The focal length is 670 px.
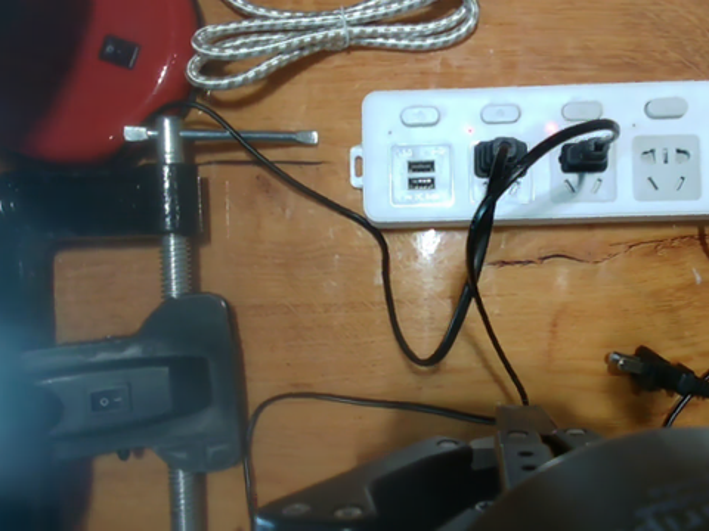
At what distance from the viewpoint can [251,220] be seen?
388 millimetres

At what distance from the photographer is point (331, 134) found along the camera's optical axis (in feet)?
1.263

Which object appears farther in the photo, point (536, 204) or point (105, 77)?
point (105, 77)

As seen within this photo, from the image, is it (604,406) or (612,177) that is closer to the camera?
(612,177)

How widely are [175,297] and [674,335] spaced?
0.272m

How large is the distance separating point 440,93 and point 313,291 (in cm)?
13.0

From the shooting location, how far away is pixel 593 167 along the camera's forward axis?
333 mm

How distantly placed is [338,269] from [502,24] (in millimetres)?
168

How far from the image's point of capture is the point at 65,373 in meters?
0.339

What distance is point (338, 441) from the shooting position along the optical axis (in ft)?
1.234

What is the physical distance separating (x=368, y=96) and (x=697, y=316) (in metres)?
0.217

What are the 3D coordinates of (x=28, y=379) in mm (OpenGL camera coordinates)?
(-156, -55, -337)

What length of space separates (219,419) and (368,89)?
0.200 meters

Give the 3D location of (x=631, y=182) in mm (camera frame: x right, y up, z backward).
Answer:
(143, 43, -335)

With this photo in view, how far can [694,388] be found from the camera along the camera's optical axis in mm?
342

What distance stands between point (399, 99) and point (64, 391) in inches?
8.70

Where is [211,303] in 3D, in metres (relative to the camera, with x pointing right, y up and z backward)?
(-0.075, -0.020, -0.361)

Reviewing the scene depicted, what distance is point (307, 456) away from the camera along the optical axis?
0.378 metres

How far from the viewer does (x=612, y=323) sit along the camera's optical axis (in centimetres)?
36.3

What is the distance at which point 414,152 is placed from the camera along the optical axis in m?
0.348

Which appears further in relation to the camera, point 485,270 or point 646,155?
point 485,270
